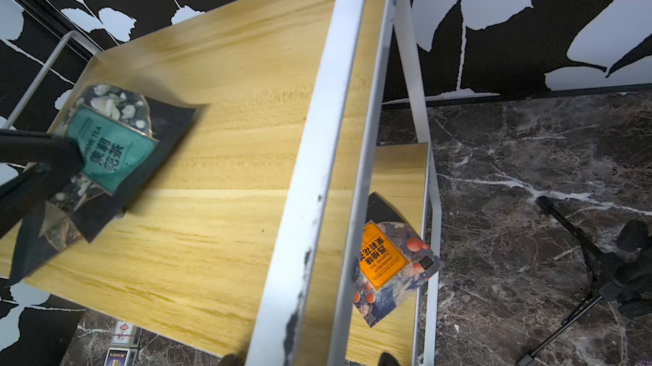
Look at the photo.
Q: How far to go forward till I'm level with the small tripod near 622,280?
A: 133 mm.
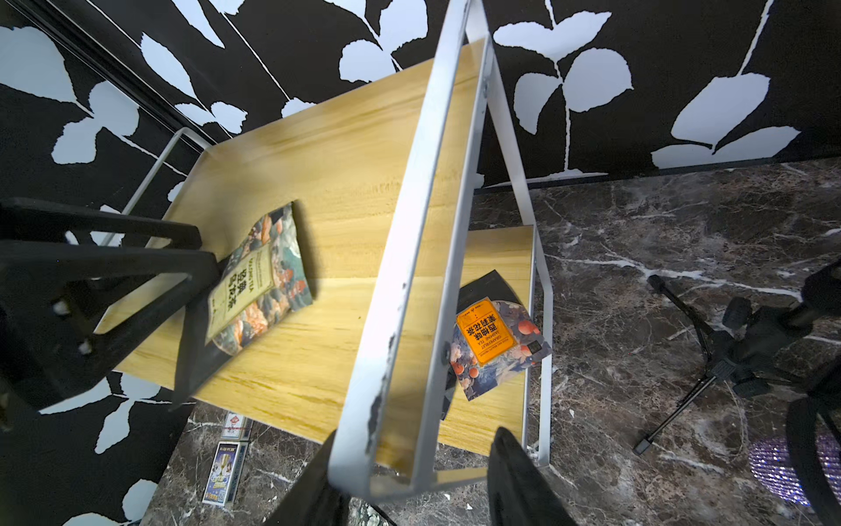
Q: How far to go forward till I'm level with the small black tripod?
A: 131 mm.
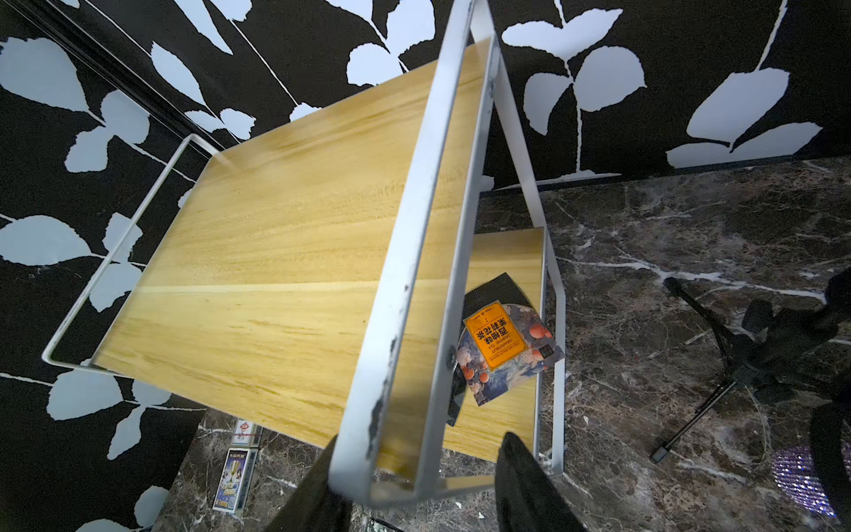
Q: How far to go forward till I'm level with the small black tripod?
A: 134 mm.
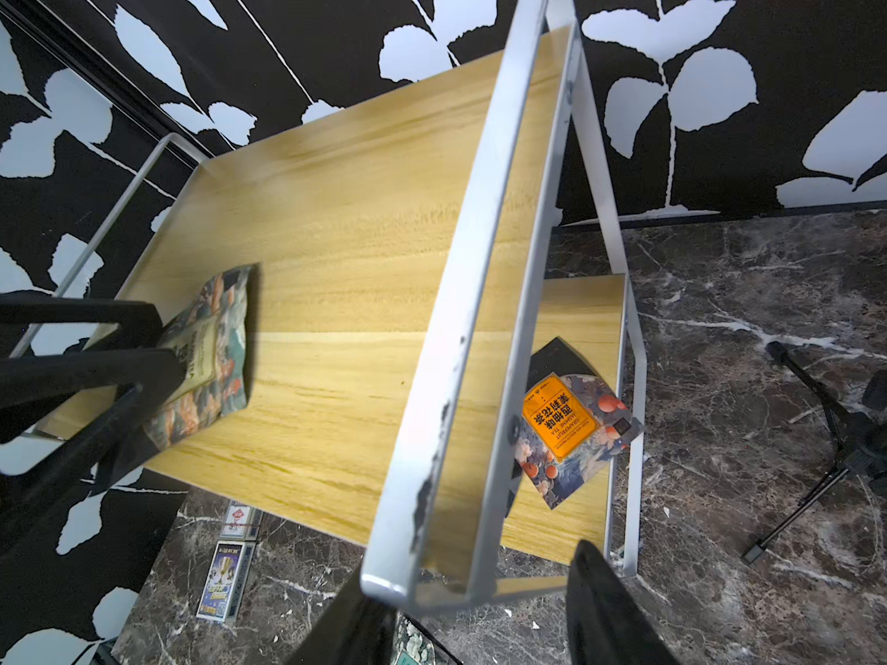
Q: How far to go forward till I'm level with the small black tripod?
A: 135 mm.
